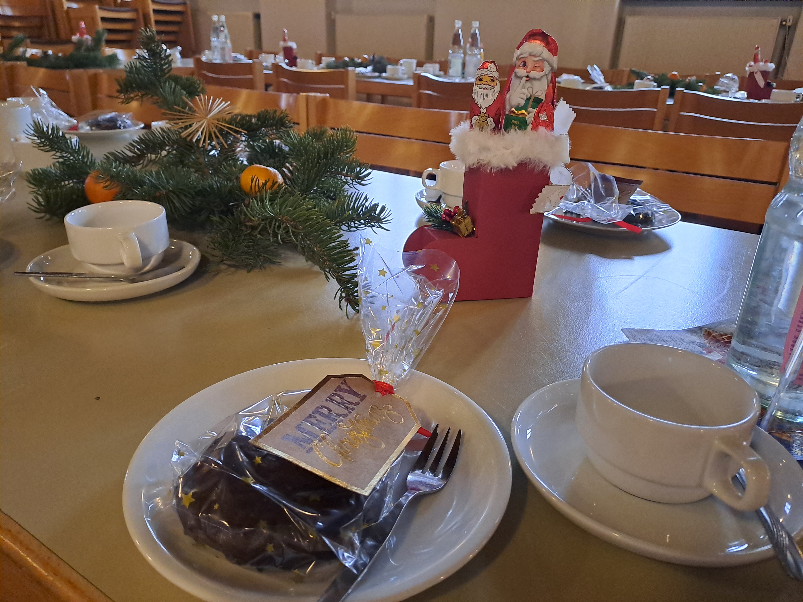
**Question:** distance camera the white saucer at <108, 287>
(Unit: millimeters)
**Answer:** Approx. 538 millimeters

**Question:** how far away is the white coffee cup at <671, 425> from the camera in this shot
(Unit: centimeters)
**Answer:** Approx. 32.9 centimeters

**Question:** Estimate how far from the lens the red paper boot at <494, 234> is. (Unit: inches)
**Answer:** Approx. 21.7 inches

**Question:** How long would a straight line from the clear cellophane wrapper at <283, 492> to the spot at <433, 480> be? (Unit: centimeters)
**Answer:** Approx. 7.9 centimeters

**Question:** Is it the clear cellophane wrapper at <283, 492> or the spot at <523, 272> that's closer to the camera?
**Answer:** The clear cellophane wrapper at <283, 492>

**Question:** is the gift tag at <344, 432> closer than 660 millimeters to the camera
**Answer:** Yes

